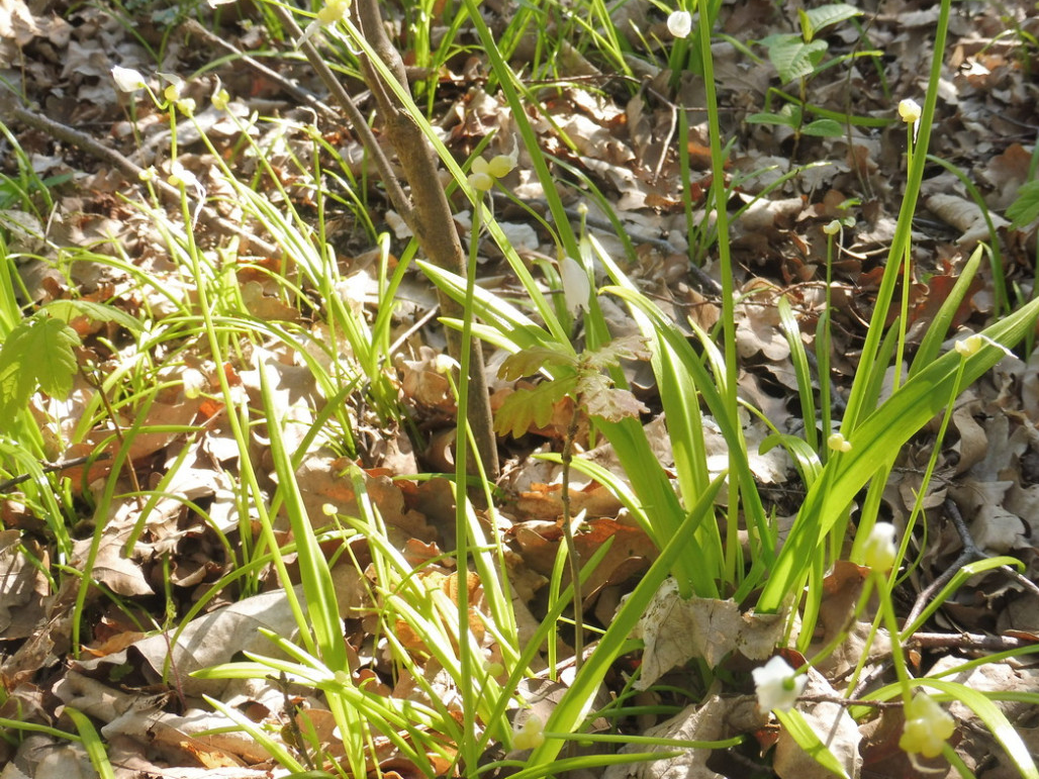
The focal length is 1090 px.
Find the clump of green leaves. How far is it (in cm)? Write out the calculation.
Pixel: (569, 384)
Endpoints: (497, 409), (648, 357)
Size in pixels = √((648 − 497)² + (409 − 357)²) = 160 px
Real size ≈ 5.5 cm
Depth = focal length × real size ÷ size in pixels = 1090 × 5.5 ÷ 160 = 37.5 cm
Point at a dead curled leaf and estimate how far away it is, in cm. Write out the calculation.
Pixel: (699, 633)
Endpoints: (641, 637), (782, 626)
Size in pixels = √((782 − 641)² + (637 − 626)²) = 141 px
Real size ≈ 6.0 cm
Depth = focal length × real size ÷ size in pixels = 1090 × 6.0 ÷ 141 = 46.4 cm
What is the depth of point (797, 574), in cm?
44.1
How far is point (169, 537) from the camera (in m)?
0.56
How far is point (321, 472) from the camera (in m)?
0.58
